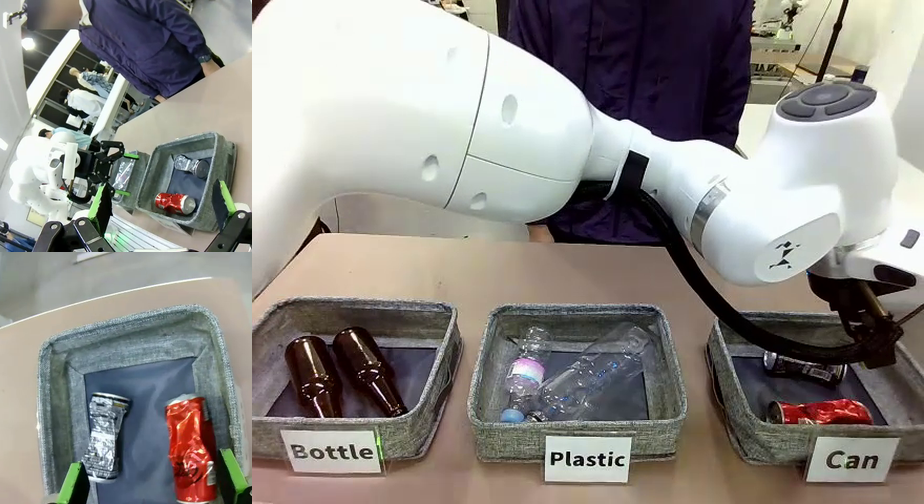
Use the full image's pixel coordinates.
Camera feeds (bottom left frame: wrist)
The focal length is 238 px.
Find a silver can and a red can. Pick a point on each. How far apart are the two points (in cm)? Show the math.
Silver can: pixel (105, 436), depth ≈ 28.7 cm
Red can: pixel (191, 450), depth ≈ 23.4 cm
Difference in the image plane ≈ 9.1 cm
Depth difference = 28.7 - 23.4 = 5.3 cm
Distance = √(difference in the image plane² + depth difference²) = √(9.1² + 5.3²) = 10.5 cm
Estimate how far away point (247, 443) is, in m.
0.28
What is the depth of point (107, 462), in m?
0.28
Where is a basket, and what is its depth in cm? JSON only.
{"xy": [51, 427], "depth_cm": 30.1}
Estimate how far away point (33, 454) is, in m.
0.37
